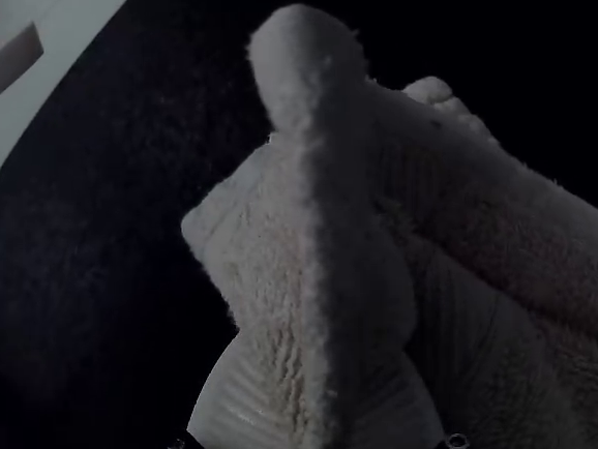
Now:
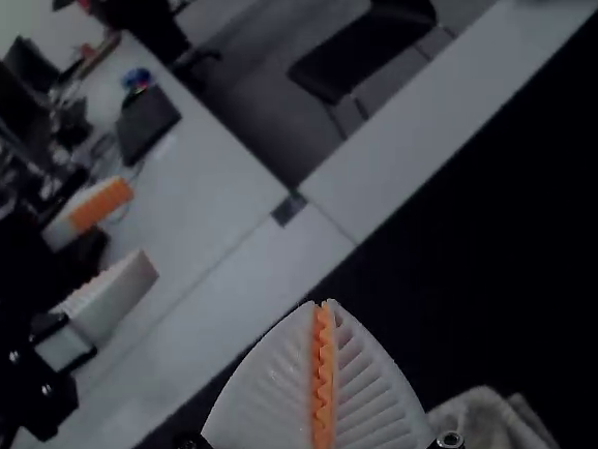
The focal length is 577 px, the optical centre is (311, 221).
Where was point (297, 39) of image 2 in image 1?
out of view
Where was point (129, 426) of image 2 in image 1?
out of view
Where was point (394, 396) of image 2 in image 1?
moved
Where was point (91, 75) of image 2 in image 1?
out of view
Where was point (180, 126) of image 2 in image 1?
out of view
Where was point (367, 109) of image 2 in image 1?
out of view
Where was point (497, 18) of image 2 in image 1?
out of view
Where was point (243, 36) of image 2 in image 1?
out of view
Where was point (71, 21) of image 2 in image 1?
out of view
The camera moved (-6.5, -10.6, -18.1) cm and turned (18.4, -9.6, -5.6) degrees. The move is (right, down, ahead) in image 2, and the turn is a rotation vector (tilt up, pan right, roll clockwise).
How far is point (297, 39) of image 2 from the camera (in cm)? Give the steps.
In image 1: out of view, so can't triangulate
Estimated depth ≈ 342.1 cm
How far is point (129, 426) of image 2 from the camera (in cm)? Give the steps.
In image 1: out of view, so can't triangulate
Estimated depth ≈ 65.2 cm
